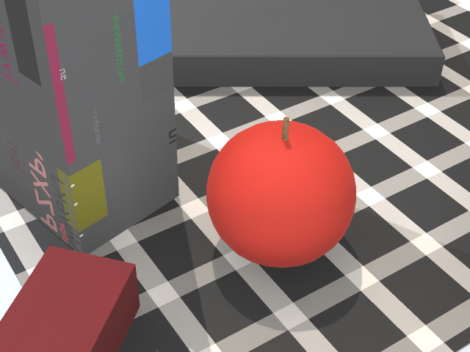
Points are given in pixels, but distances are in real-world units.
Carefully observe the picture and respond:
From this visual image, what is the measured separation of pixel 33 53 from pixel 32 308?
0.093m

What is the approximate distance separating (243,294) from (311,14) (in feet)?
0.702

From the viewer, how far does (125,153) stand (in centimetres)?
30.8

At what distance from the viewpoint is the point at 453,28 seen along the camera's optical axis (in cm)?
48.5

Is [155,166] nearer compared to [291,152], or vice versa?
[291,152]

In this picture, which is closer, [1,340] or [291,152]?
[1,340]

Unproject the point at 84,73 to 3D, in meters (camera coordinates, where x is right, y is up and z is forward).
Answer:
(-0.056, 0.038, 0.270)

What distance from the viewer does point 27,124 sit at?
0.965 feet

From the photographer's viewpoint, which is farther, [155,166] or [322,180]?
[155,166]

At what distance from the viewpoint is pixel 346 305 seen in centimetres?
30.2

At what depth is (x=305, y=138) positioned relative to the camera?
0.963 ft

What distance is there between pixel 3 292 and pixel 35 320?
5.1 cm

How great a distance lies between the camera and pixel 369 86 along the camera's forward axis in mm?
428

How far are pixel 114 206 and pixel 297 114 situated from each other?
0.438 ft

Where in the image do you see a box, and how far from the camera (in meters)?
[303,44], 0.423 meters

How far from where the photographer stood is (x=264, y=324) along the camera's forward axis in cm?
29.4

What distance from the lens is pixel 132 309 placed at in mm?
291

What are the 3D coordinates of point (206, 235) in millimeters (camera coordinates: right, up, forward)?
(-13, -28, 332)
